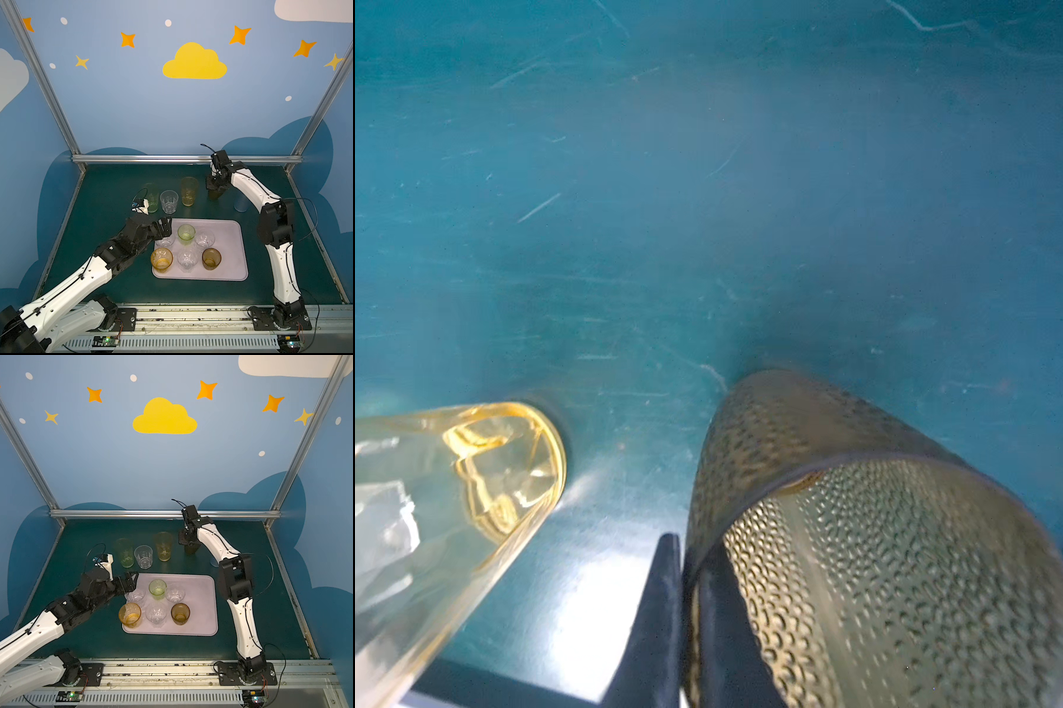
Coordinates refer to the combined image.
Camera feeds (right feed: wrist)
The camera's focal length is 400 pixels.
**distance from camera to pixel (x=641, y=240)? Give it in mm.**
Pixel (x=641, y=240) has a depth from the camera of 181 mm.

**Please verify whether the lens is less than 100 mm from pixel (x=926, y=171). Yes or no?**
No

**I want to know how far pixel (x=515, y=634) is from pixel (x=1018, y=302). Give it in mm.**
The segment joining pixel (x=515, y=634) and pixel (x=1018, y=302) has a length of 266 mm.

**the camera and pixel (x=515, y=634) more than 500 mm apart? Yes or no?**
No

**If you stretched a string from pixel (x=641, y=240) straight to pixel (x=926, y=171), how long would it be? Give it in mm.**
The direct distance between pixel (x=641, y=240) and pixel (x=926, y=171) works out to 124 mm.

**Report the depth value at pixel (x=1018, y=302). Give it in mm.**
Pixel (x=1018, y=302) has a depth from the camera of 170 mm.

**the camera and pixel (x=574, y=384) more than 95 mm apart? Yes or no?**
Yes

